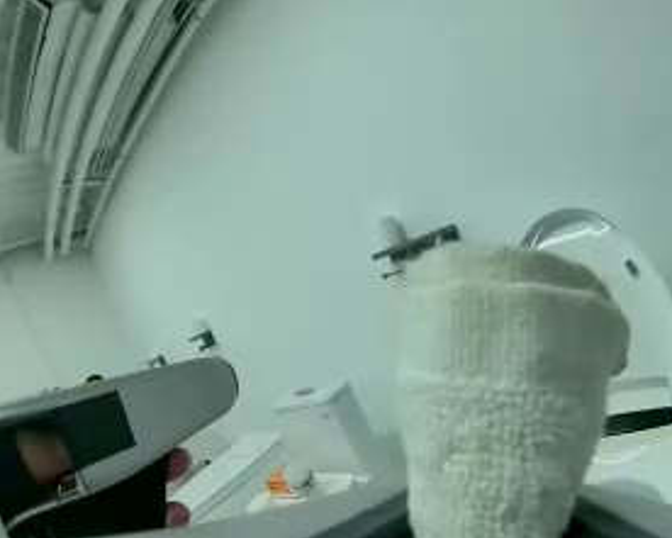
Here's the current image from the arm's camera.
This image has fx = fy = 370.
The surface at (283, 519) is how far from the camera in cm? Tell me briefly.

About 7.5 cm.

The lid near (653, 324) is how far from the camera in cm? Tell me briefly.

About 59.3 cm.

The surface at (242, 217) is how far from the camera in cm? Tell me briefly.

About 189.7 cm.

